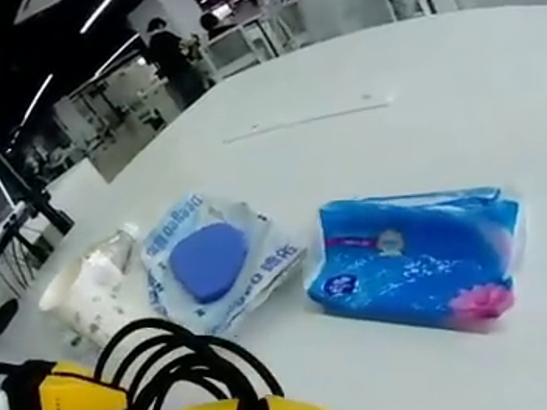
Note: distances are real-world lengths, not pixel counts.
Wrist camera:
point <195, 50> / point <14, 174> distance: 308.8 cm
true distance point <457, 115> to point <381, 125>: 9.2 cm
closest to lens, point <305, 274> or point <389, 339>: Point <389, 339>
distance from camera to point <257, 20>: 317.1 cm
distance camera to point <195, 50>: 328.5 cm
